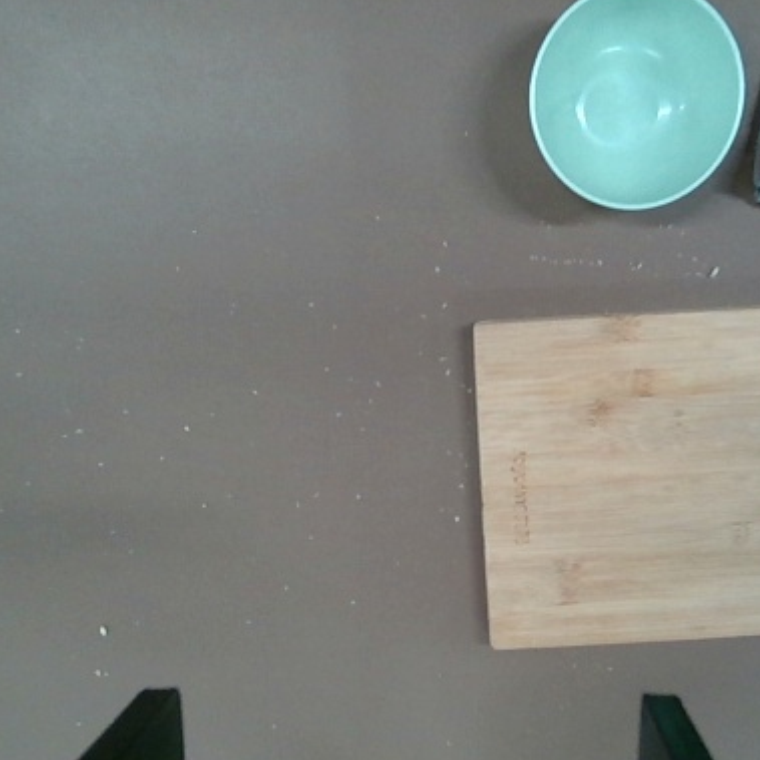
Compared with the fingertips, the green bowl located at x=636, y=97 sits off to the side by 4.5 in right.
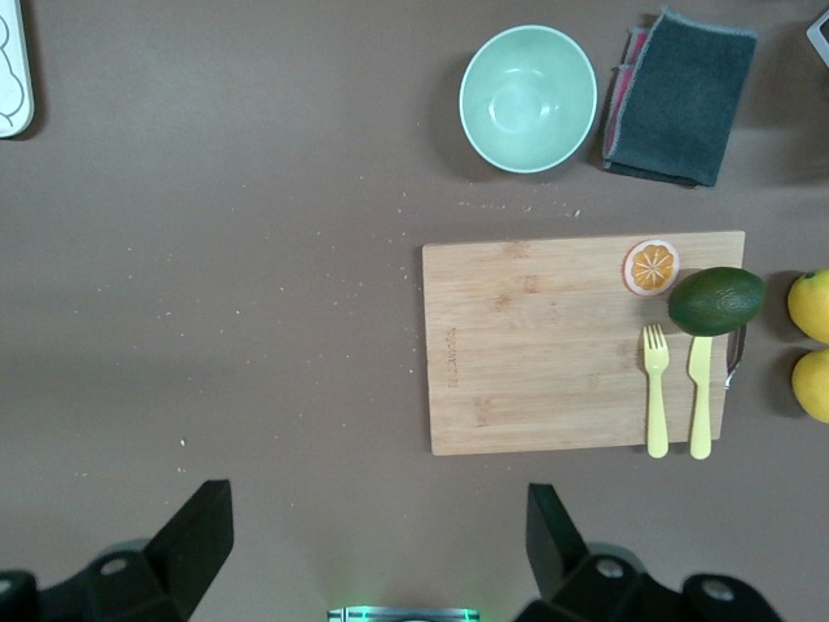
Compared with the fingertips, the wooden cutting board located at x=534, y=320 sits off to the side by 5.3 in right.
